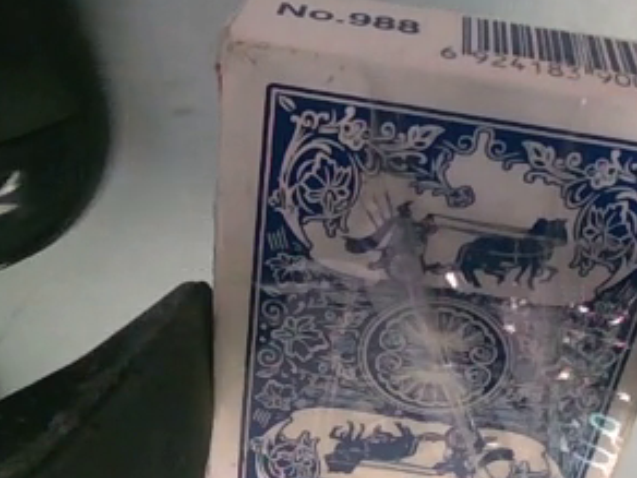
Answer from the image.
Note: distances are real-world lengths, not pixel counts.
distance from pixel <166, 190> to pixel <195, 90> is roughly 2.6 cm
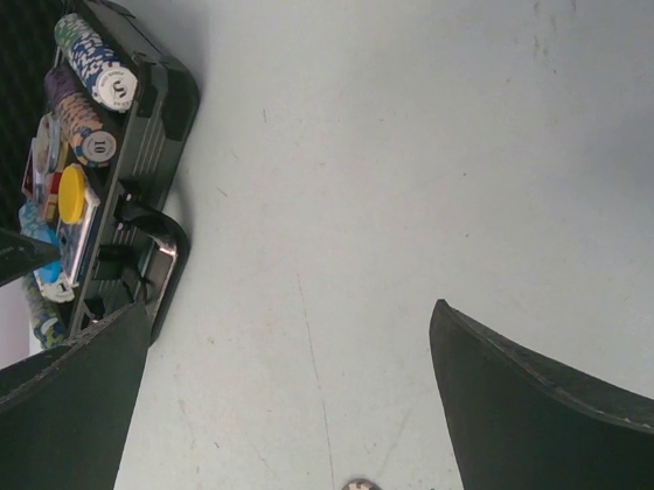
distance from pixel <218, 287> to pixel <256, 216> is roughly 6.5 cm
